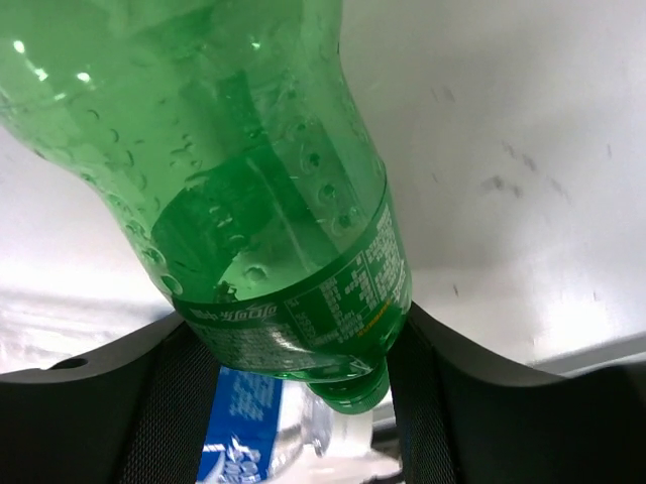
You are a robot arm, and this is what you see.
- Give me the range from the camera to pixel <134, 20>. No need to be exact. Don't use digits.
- Sixty-seven millimetres
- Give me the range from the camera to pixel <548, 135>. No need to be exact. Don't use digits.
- One hundred eighteen millimetres
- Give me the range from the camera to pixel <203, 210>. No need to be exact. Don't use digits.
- Seventy-five millimetres
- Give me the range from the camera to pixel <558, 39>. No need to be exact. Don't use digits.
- Ninety-eight millimetres
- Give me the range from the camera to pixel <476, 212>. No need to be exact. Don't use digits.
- One hundred forty millimetres
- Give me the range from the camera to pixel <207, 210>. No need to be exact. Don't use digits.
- Seventy-five millimetres
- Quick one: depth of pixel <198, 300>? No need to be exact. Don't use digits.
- Eighty-two millimetres
